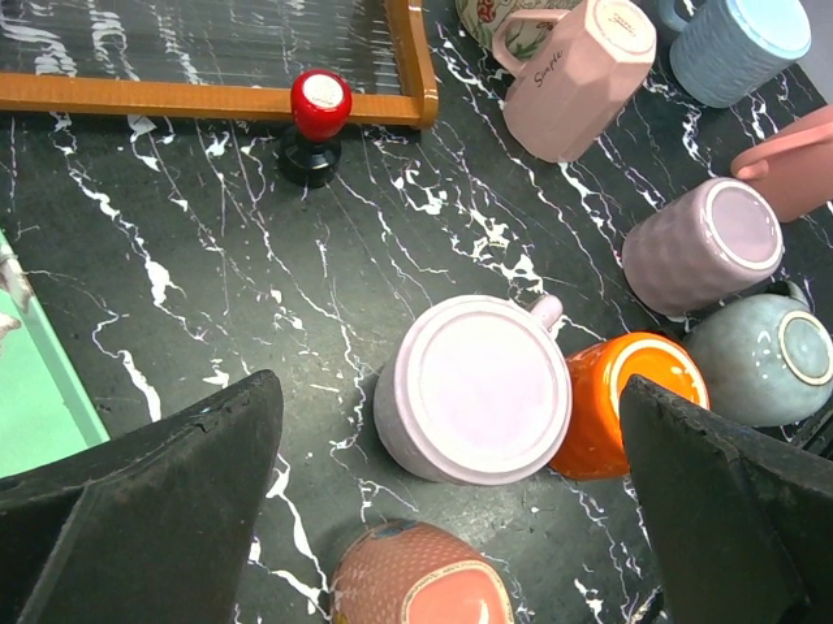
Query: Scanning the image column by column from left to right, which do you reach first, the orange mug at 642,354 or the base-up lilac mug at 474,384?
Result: the base-up lilac mug
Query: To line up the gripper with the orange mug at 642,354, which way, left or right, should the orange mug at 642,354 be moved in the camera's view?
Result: left
